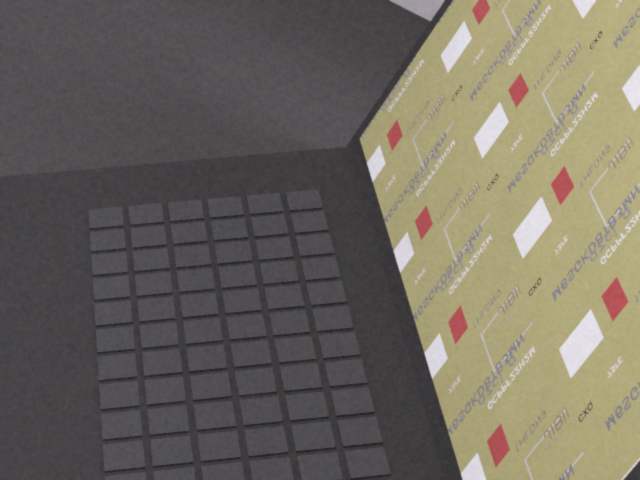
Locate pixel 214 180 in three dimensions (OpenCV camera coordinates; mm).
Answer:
(-52, -29, 878)

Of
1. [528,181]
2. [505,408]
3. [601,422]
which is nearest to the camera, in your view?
[601,422]

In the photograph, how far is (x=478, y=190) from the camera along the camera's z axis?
0.761m

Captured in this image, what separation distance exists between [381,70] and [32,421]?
343 millimetres

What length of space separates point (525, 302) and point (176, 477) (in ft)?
0.500

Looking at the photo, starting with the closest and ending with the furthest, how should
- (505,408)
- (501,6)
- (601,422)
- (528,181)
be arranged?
(601,422), (505,408), (528,181), (501,6)

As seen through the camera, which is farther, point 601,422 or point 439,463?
point 439,463

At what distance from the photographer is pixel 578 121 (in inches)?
27.91

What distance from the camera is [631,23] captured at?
70.1cm

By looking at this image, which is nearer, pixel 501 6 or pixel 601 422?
pixel 601 422

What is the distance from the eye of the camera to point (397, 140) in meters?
0.851

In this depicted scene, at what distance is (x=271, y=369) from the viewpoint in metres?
0.755

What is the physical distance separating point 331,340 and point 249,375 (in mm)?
42

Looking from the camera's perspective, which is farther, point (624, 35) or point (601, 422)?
point (624, 35)

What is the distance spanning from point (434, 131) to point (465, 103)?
24 millimetres

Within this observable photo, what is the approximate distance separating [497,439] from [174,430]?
0.135m

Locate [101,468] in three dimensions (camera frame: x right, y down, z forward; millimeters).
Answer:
(-86, 90, 707)

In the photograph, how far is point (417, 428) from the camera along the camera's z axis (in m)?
0.724

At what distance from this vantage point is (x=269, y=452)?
0.712m

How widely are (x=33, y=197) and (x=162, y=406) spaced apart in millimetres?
174

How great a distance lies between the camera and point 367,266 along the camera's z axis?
32.14 inches

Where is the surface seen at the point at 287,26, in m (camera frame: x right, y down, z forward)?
(-0.019, -0.123, 1.033)

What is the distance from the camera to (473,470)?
682 mm
